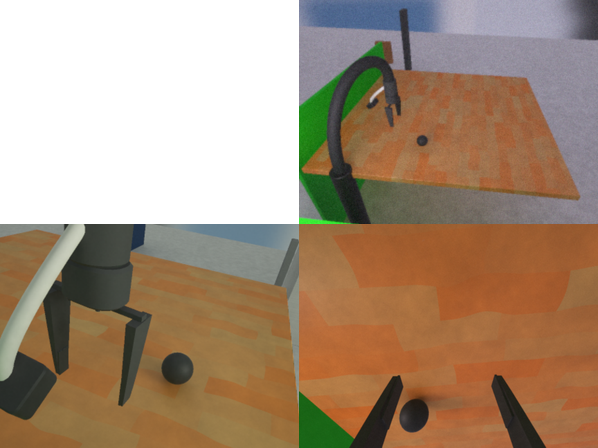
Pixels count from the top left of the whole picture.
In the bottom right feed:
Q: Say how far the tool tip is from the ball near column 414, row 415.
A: About 15.4 centimetres straight-line.
